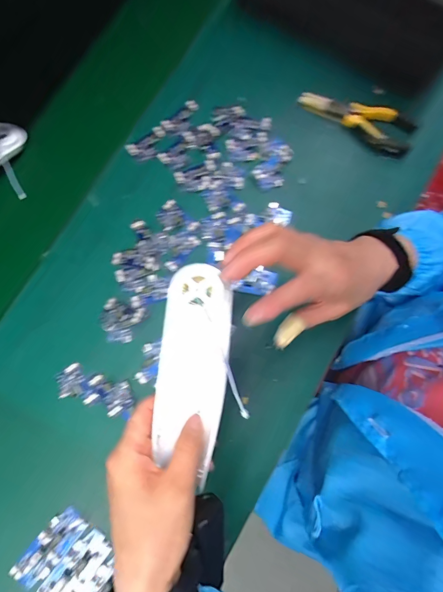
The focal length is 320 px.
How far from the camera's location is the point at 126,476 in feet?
0.706

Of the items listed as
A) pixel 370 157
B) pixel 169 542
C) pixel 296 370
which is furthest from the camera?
pixel 370 157

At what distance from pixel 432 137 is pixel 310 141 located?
0.164 meters

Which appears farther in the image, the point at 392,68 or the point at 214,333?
the point at 392,68

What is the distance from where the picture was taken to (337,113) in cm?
45.6

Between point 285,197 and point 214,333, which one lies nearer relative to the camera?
point 214,333

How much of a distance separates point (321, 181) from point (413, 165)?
127 millimetres

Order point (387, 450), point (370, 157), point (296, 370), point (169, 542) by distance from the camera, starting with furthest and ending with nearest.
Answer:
point (370, 157) → point (296, 370) → point (387, 450) → point (169, 542)

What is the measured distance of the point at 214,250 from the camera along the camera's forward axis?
0.427m

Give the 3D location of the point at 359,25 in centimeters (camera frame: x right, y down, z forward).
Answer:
(18.0, -35.1, 42.8)

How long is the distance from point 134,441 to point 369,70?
23.34 inches

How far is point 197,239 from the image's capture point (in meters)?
0.431

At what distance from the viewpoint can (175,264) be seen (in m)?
0.425

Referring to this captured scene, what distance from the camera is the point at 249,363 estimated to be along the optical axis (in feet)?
1.265

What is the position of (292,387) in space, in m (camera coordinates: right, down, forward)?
(0.089, 0.116, 0.406)

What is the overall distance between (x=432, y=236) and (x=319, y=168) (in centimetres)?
18.4

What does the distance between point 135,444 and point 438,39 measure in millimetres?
545

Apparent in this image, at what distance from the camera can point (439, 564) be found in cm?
17.8

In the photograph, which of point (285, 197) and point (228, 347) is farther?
point (285, 197)

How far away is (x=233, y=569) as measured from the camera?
38.99 inches

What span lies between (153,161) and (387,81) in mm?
381

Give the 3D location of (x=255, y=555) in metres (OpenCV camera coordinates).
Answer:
(0.108, 0.828, 1.019)

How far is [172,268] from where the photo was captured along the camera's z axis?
1.395 feet
